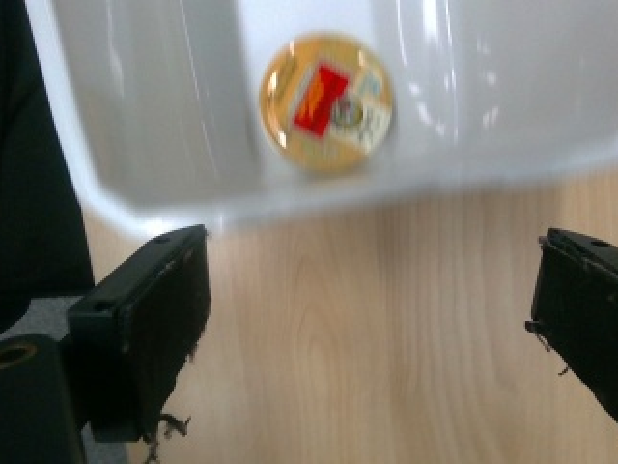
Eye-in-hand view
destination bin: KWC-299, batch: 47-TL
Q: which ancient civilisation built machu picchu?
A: the inca
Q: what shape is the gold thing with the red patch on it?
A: it's round, like a disc.
Q: Given 40 centimetres, is the point at (518, 165) nearer the camera than that? Reply YES or NO.
A: YES
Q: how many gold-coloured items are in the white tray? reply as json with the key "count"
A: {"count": 1}
Q: Do you think the point at (45, 437) or the tin seen at (327, 103) is closer to the camera?
A: point at (45, 437)
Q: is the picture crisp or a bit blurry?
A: a bit blurry
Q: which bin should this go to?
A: KWC-299
Q: What's the length of the vector from the point at (518, 165) to the tin seen at (327, 103)? (in centimetres) A rough figure will do.
A: 13
